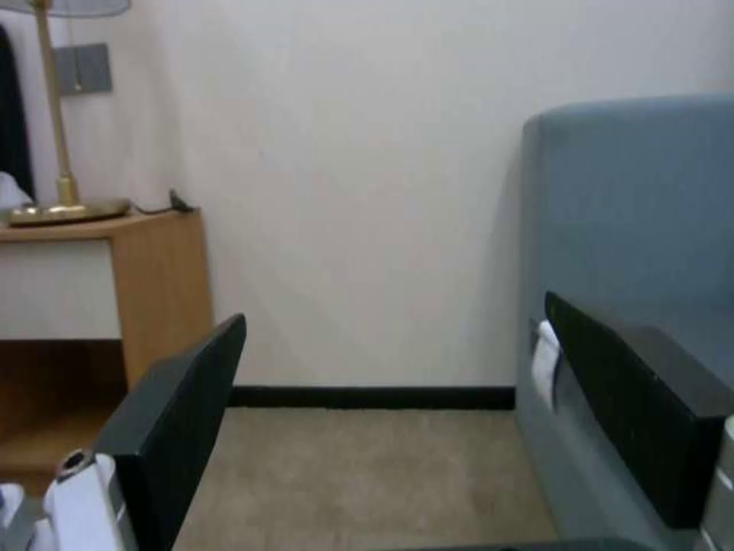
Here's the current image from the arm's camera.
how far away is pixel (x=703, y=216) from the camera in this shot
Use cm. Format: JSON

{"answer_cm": 71.2}

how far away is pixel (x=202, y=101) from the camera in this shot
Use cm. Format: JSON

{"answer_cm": 96.8}

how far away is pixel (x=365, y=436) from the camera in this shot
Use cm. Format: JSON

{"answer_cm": 94.8}

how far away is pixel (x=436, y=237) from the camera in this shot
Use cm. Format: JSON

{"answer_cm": 96.5}

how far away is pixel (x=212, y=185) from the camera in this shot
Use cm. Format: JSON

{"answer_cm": 100.2}

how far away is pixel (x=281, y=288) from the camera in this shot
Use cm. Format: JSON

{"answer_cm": 102.8}

